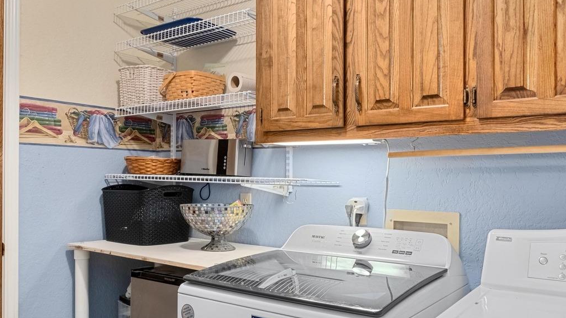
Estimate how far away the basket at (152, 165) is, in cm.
246.0
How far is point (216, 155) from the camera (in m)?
2.07
